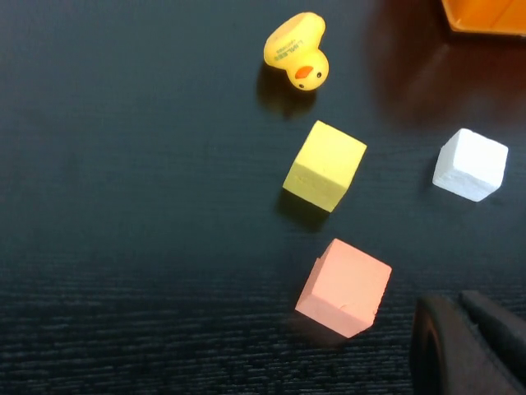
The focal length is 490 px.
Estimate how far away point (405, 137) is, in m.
0.369
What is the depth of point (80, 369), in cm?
26.3
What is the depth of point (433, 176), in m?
0.357
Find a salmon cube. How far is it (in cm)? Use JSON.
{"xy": [344, 288], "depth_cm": 26.4}
